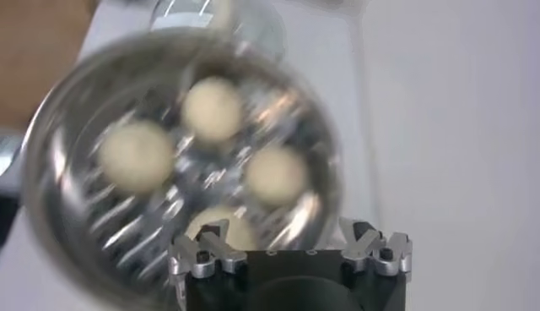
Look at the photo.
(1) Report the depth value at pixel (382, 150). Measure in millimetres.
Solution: 517 millimetres or so.
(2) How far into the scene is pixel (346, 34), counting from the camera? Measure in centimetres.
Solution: It's roughly 68.1 centimetres from the lens.
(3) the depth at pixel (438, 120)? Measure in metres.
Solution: Somewhere near 0.466 metres.
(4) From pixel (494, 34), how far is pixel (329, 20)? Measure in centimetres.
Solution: They're about 37.8 centimetres apart.
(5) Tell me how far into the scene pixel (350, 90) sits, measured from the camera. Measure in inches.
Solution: It's about 25.0 inches away.
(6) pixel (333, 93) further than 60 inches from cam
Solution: nope
